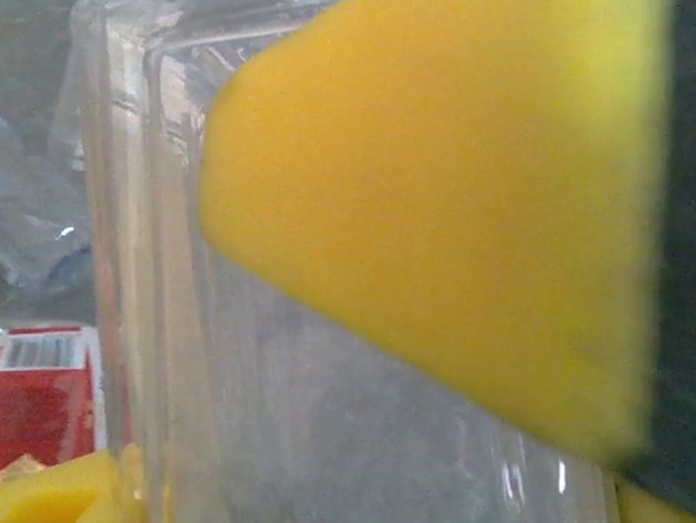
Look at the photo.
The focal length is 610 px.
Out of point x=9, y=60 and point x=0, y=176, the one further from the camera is point x=9, y=60.
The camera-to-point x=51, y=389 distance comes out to 27.1 centimetres.
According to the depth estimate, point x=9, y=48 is 41.2 centimetres from the camera.
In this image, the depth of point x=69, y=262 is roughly 32.7 centimetres.
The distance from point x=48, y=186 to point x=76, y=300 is 6.8 centimetres.
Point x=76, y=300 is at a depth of 35.6 centimetres.
